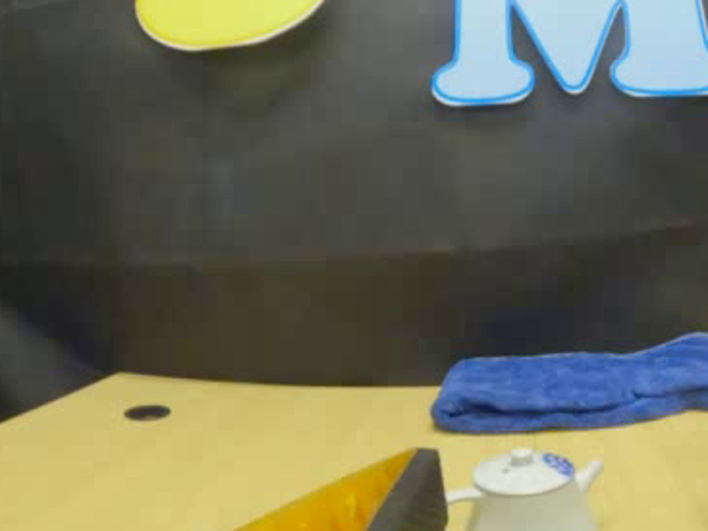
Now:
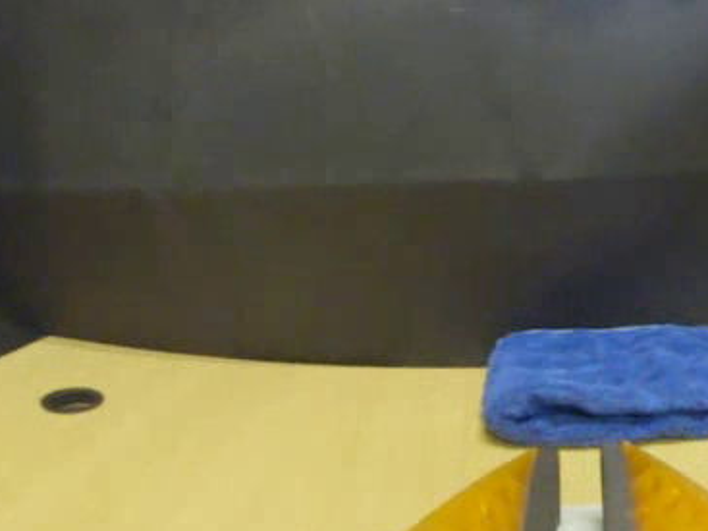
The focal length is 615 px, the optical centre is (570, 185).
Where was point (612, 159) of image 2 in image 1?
[528, 230]
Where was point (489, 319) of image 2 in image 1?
[449, 350]
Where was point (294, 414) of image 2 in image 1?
[305, 417]
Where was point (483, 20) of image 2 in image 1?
[428, 132]
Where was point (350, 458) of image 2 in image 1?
[340, 441]
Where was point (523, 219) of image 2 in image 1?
[466, 277]
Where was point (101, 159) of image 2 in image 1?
[159, 241]
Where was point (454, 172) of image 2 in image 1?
[414, 245]
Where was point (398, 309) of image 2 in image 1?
[381, 345]
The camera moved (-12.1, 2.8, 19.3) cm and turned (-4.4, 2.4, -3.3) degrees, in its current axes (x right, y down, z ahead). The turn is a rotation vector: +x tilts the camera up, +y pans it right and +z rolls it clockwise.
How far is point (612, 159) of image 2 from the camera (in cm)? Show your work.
Match in image 1: (528, 230)
Lens distortion: small
Corrected for the turn = (528, 230) rotated by (4.4, -2.4, 3.3) degrees = (501, 180)
Parallax in x = 501 − 612 = -111 px
Pixels from centre = 501 − 570 = -69 px
Depth = (focal length × move right − pixels from centre × move ahead) / parallax = (615 × (-12.1) − (-69) × 19.3) / (-111) = (-7441.5 − (-1331.7)) / (-111) = -6109.8 / (-111) = 55.0 cm
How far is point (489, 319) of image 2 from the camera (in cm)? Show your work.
Match in image 1: (449, 350)
Lens distortion: too large to triangulate
Depth ≈ 54.8 cm
